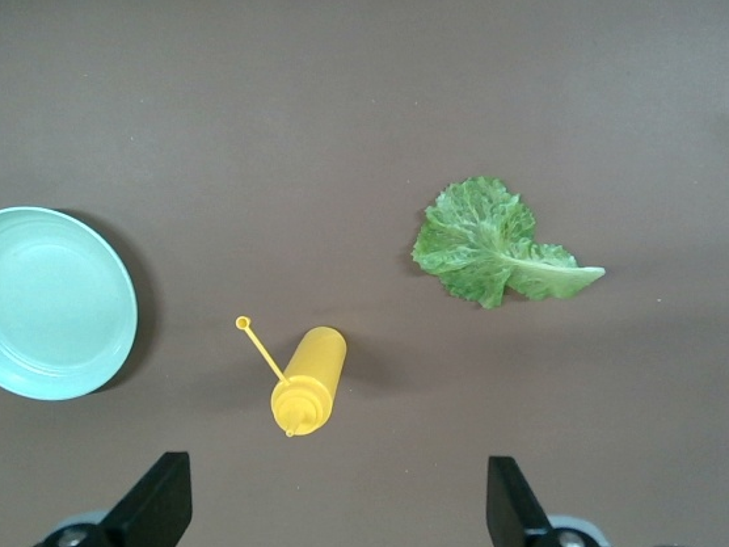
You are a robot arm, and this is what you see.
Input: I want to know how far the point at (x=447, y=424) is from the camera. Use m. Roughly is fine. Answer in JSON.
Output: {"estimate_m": 0.54}
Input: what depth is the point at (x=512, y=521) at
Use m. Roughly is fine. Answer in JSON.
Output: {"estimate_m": 0.12}
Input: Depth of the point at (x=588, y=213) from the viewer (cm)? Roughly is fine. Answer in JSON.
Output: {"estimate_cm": 49}
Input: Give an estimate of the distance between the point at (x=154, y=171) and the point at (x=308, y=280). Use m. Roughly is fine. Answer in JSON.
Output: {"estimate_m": 0.19}
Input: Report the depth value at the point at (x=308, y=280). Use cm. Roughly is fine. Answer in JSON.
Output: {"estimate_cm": 52}
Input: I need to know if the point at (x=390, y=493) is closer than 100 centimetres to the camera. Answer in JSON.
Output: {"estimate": true}
